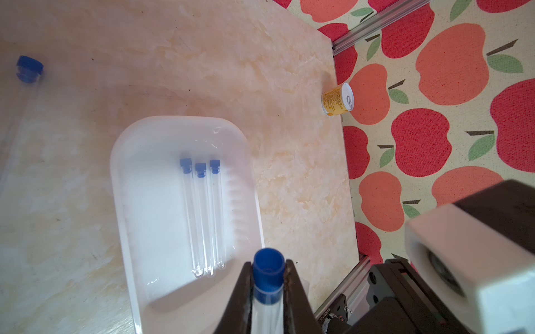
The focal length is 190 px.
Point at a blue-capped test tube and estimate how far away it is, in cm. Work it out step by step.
Position in the image: (214, 162)
Endpoints: (214, 160), (221, 268)
Apparent span = √((221 - 214)² + (268 - 160)²) = 108 px
Real span ≈ 16.2 cm
Distance = focal length × real span / apparent span = 190 × 16.2 / 108 = 28.5 cm
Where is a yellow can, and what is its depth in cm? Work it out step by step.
Position in the image: (337, 99)
Endpoints: (322, 104), (353, 95)
Apparent span = √((353 - 322)² + (104 - 95)²) = 32 px
Real span ≈ 9.2 cm
Distance = focal length × real span / apparent span = 190 × 9.2 / 32 = 54.6 cm
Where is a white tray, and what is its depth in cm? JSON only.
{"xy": [177, 303], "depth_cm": 25.2}
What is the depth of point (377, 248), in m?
0.658
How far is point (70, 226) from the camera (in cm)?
19.4
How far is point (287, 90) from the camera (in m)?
0.453
